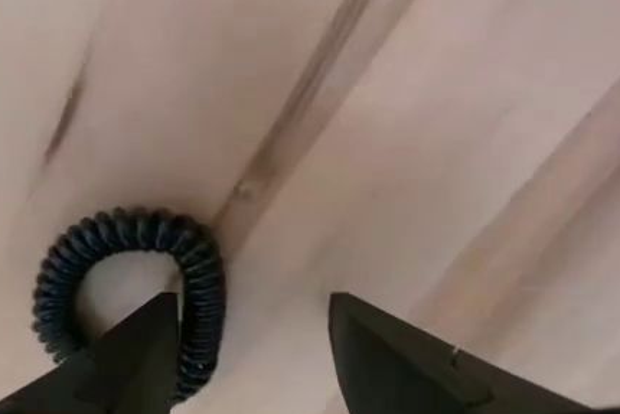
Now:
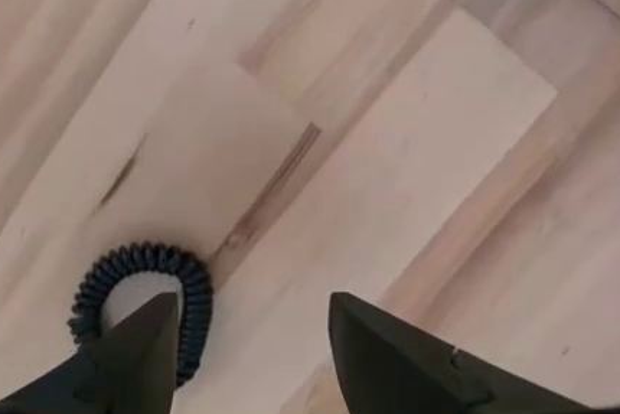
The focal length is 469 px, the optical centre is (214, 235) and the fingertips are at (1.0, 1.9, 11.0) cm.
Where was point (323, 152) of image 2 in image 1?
[376, 36]
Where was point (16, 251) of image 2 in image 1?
out of view
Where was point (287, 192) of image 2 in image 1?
[322, 106]
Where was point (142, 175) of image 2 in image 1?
[95, 107]
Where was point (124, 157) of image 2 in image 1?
[66, 85]
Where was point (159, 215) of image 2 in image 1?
[133, 166]
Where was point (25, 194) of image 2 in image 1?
out of view
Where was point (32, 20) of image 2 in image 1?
out of view
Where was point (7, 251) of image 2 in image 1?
out of view
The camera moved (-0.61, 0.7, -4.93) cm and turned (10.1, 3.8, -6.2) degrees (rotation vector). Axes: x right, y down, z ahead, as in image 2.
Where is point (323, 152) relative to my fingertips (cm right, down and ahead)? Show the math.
Match in image 1: (376, 36)
Lens distortion: small
Without the rotation = (376, 36) rotated by (-10.1, -3.8, 6.2) degrees = (349, 146)
Disparity in x = 349 - 323 = 26 px
Pixels from centre = 349 - 214 = 135 px
Depth = (focal length * move right - pixels from centre * move ahead) / disparity = (469 * (-0.61) - 135 * (-4.93)) / 26 = (-286.09 - (-665.55)) / 26 = 379.46 / 26 = 14.6 cm
Right of the camera = (x - centre x) * depth / focal length = (323 - 214) * 14.6 / 469 = 3.4 cm
Down from the camera = (y - centre y) * depth / focal length = (152 - 235) * 14.6 / 469 = -2.6 cm
From the fingertips = (right, down, depth) - fingertips = (3.4, -2.6, 14.6) - (1.0, 1.9, 11.0) = (2.4, -4.5, 3.6) cm
If I closed now, would that point be between the fingertips? no
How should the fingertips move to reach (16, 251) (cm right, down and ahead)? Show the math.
Match in image 1: out of view, so can't triangulate
Depth by eye ~ 15.5 cm
Right of the camera = (x - centre x) * depth / focal length = (16 - 214) * 15.5 / 469 = -6.5 cm
Down from the camera = (y - centre y) * depth / focal length = (251 - 235) * 15.5 / 469 = 0.5 cm
From the fingertips = (right, down, depth) - fingertips = (-6.5, 0.5, 15.5) - (1.0, 1.9, 11.0) = (-7.5, -1.4, 4.5) cm
If I closed now, would that point be between the fingertips? no
